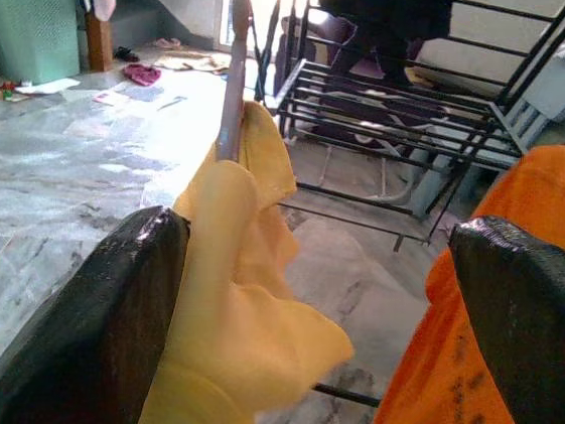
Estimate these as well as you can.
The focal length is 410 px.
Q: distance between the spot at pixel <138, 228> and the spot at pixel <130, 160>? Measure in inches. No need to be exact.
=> About 59 in.
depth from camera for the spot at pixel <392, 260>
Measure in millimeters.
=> Roughly 1259 mm from the viewpoint.
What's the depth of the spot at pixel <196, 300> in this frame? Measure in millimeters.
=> Roughly 92 mm.
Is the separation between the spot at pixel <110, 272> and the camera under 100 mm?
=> yes
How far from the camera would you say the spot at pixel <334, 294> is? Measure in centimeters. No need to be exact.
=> I'd say 111 cm.
